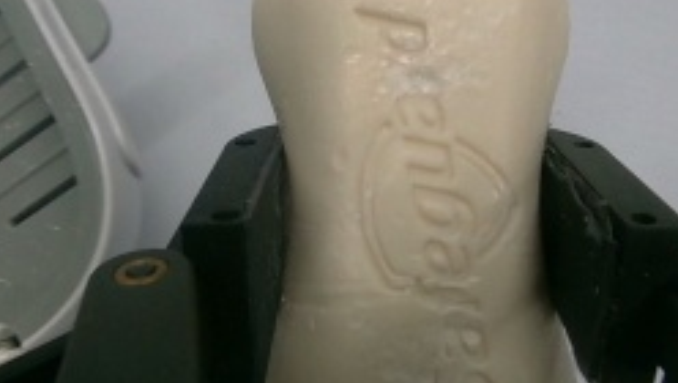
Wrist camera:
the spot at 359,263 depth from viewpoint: 7.7 cm.
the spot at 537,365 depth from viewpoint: 7.8 cm.
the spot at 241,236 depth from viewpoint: 7.1 cm.
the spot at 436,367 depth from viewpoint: 7.5 cm.
